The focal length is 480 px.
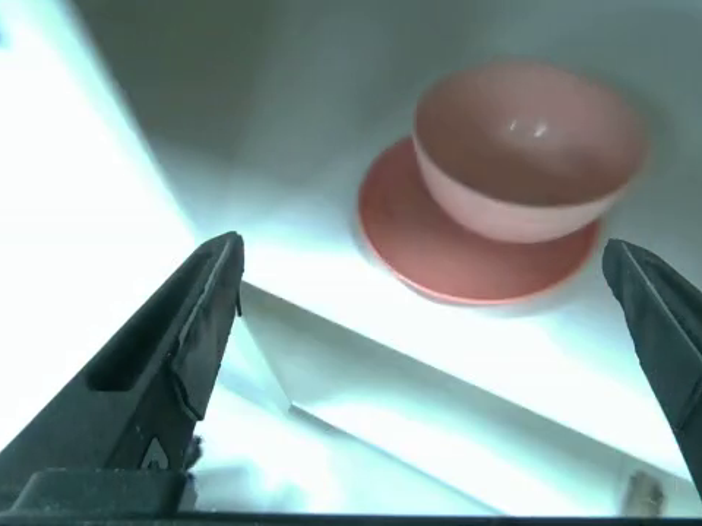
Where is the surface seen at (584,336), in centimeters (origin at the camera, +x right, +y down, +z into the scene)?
(15.7, 5.0, 31.2)

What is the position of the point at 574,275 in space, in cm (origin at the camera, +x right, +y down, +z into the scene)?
(15.3, 0.9, 31.9)

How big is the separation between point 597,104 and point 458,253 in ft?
0.50

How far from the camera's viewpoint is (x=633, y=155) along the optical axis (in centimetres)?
31.0

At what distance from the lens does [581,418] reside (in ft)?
0.92

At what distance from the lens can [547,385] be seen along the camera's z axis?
0.29 m

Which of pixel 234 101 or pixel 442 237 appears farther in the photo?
pixel 234 101

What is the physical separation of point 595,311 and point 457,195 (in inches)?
5.08

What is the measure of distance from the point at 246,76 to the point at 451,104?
0.785ft

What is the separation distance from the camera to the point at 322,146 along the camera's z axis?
0.44 meters

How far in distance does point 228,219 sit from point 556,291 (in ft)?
0.84

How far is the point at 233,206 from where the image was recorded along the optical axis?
39.9 cm

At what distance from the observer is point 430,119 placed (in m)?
0.34

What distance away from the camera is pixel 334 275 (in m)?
0.35

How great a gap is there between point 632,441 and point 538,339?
3.15 inches

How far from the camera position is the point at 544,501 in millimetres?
496

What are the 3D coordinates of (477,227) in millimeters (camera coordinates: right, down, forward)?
(89, -25, 332)

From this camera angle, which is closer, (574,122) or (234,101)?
(574,122)

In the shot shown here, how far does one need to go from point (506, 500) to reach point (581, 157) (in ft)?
1.24

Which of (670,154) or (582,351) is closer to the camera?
(582,351)

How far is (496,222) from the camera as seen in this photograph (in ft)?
1.03
